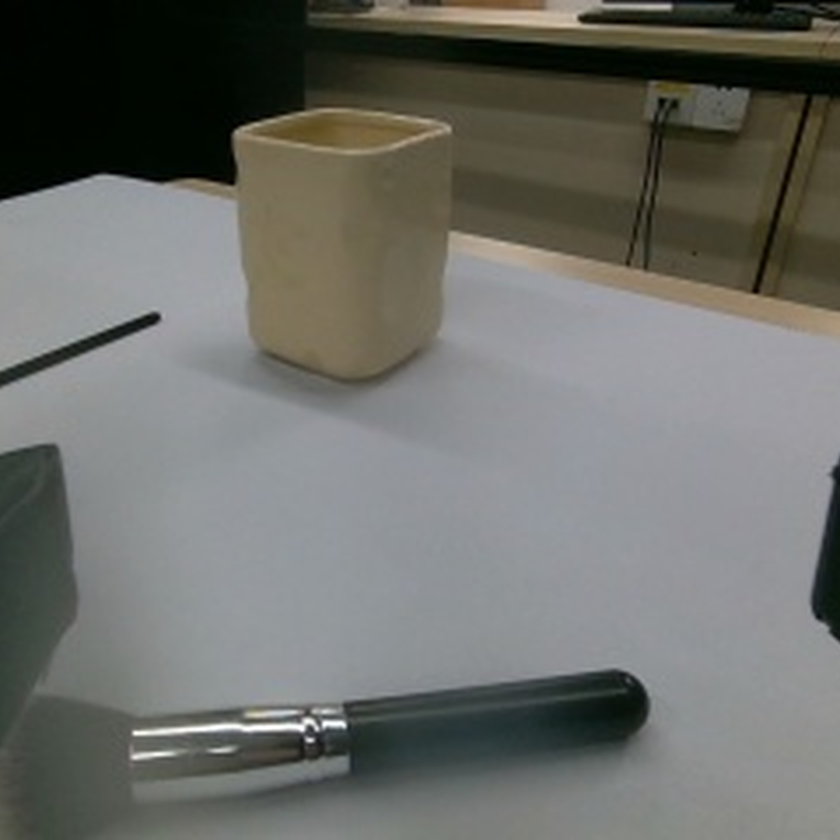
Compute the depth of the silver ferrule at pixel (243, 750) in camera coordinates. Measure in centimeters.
approximately 18.0 cm
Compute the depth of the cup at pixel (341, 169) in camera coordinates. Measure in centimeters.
approximately 30.5 cm
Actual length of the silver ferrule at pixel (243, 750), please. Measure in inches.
approximately 2.0 in
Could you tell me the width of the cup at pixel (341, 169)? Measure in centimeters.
approximately 9.5 cm
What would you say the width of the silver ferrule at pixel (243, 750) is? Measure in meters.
approximately 0.021 m
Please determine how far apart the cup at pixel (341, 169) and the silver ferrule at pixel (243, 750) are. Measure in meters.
approximately 0.219 m
